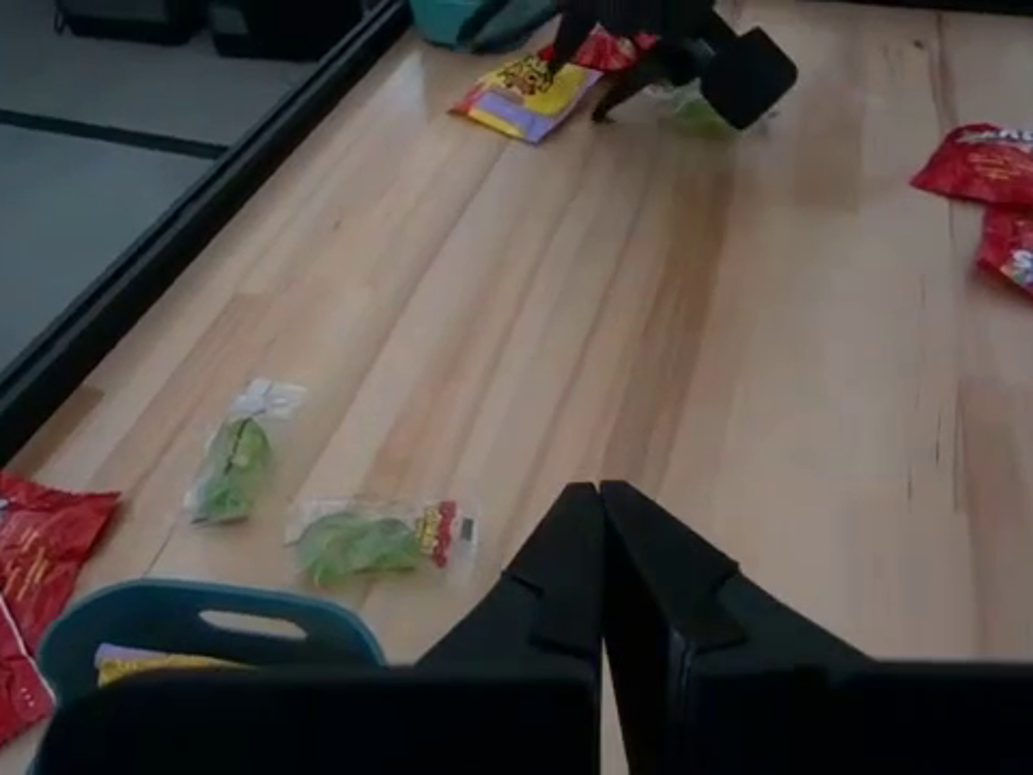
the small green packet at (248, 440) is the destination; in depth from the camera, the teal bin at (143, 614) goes farther
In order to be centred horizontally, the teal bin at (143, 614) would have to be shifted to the right.
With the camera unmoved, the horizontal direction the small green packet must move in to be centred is right.
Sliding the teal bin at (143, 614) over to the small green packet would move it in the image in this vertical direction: up.
